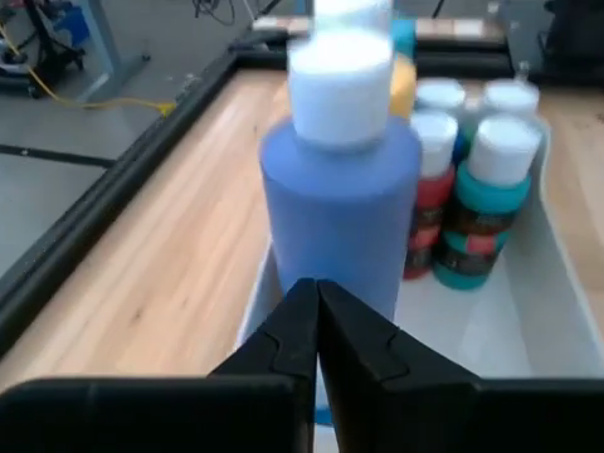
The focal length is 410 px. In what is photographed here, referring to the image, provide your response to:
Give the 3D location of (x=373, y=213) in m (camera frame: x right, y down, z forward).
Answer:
(0.019, -0.004, 0.113)

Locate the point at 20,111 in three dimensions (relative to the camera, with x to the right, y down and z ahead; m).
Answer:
(-1.639, -0.671, 2.273)

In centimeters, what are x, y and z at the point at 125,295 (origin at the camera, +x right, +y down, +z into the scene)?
(-11.5, 4.5, 25.8)

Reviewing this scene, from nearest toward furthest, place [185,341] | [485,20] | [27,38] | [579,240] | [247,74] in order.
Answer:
1. [185,341]
2. [579,240]
3. [247,74]
4. [485,20]
5. [27,38]

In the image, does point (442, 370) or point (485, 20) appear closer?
point (442, 370)

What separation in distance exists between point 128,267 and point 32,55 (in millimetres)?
2688

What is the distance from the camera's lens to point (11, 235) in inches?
60.29

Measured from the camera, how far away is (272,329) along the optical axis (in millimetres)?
75

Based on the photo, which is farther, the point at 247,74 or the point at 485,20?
the point at 485,20

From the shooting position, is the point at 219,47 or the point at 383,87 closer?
the point at 383,87

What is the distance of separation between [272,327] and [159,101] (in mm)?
2462

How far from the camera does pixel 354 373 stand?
69 millimetres

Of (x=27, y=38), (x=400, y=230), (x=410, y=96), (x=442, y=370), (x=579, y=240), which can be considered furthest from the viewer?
(x=27, y=38)

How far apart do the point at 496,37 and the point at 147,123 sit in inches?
76.59

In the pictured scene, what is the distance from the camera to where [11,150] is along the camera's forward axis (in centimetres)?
198.0

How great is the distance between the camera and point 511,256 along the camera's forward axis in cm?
25.5

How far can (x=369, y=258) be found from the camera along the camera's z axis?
12.5cm

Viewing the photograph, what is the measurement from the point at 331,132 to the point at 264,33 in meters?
0.48

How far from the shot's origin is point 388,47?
0.11 m

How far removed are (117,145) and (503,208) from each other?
207.6 cm

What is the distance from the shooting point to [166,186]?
0.34m

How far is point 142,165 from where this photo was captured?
0.34 meters

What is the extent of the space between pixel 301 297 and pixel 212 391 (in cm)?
5.8
